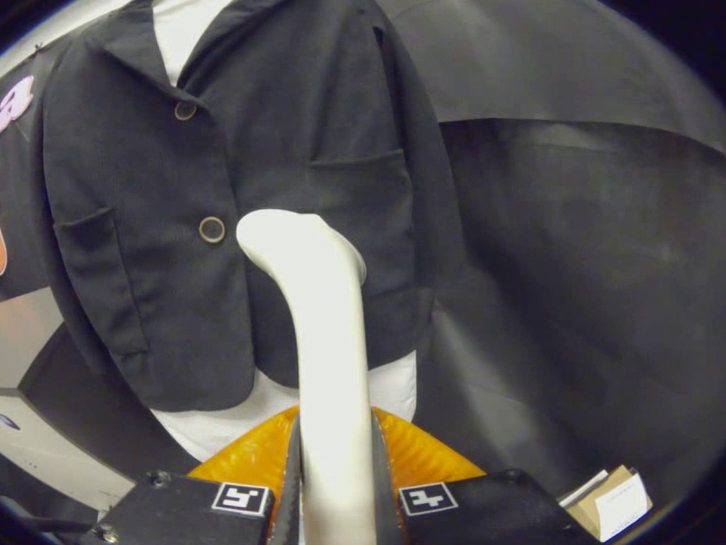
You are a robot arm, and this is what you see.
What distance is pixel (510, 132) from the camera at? It's roughly 39.5 cm from the lens.
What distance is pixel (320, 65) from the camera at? It's roughly 20.8 cm from the lens.
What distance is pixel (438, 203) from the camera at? It's roughly 30.5 cm from the lens.
